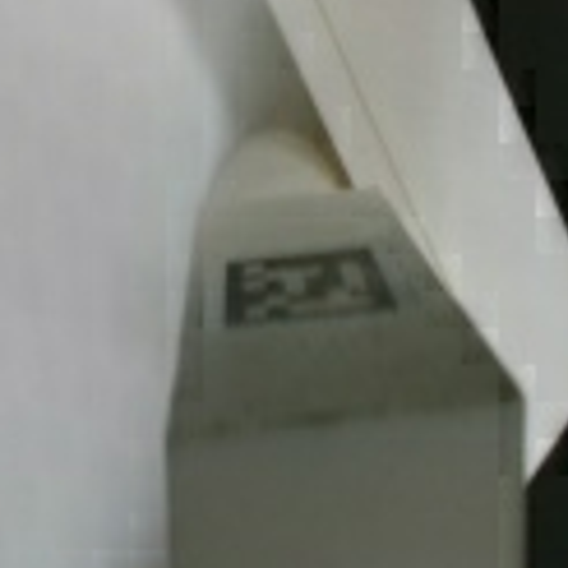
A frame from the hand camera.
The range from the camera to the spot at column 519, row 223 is 5.3 inches.
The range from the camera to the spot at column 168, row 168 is 6.0 inches.
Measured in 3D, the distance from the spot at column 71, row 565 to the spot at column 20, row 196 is 1.9 inches.
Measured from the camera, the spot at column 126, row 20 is 5.7 inches away.
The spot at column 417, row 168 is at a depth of 5.1 inches.
